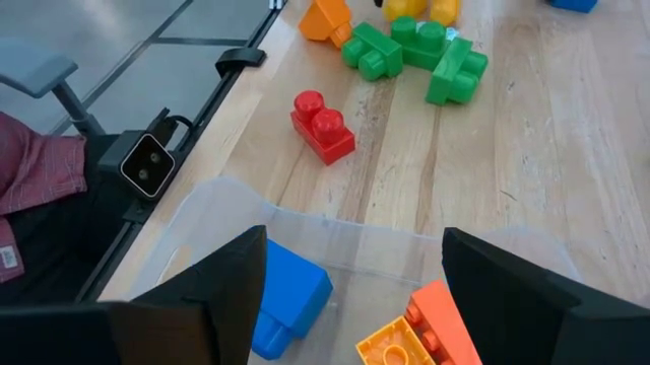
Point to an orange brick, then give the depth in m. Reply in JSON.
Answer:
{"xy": [442, 314], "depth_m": 0.173}

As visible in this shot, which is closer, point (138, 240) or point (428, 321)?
point (428, 321)

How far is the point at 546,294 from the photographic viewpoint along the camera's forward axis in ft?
0.207

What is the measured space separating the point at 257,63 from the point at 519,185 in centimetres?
30.2

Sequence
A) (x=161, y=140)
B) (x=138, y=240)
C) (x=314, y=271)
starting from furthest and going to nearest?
(x=161, y=140), (x=138, y=240), (x=314, y=271)

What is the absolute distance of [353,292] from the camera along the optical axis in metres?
0.223

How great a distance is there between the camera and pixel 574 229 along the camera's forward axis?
0.224 meters

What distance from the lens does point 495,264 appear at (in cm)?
7.8

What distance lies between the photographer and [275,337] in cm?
18.3

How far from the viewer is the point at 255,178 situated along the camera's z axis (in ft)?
0.958

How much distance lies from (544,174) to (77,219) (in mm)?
661

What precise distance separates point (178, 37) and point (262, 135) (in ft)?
7.216

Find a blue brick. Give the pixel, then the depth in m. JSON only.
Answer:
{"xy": [289, 299], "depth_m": 0.189}

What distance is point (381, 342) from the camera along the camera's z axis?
0.593ft

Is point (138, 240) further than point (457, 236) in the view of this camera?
Yes

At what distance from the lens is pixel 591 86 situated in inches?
11.66

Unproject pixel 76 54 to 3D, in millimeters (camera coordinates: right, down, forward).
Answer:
(-1679, -877, 2176)

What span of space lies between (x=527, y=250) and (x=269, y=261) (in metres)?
0.173

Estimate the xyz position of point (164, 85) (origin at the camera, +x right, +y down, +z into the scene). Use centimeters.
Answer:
(-90.7, -55.3, 181.8)
